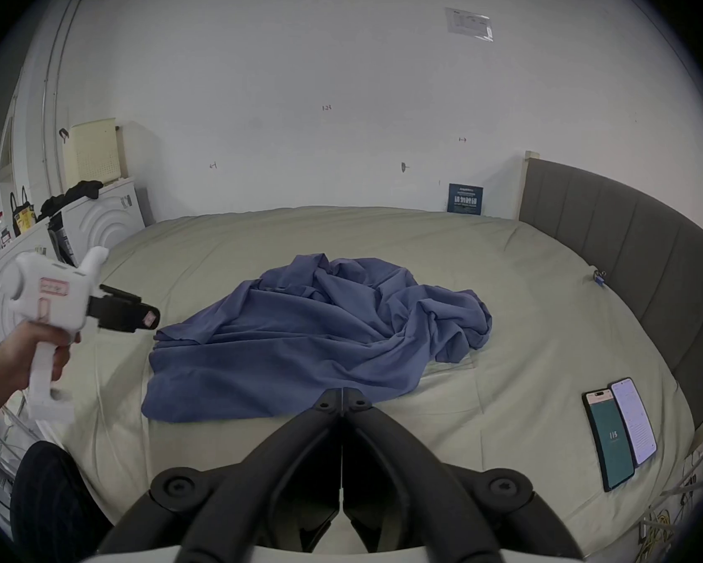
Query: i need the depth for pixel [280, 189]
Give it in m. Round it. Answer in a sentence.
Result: The estimated depth of pixel [280, 189] from the camera is 1.09 m.
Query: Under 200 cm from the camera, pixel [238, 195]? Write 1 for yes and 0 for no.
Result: 1
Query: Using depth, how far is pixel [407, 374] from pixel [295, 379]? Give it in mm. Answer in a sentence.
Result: A straight line from pixel [407, 374] to pixel [295, 379] would be 139 mm long.
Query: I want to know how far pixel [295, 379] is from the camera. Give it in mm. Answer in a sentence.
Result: From where the picture was taken, pixel [295, 379] is about 277 mm away.
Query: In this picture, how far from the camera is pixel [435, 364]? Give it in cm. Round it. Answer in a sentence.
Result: The camera is separated from pixel [435, 364] by 30 cm.
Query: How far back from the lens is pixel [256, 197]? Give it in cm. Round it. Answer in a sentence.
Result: Pixel [256, 197] is at a depth of 112 cm.
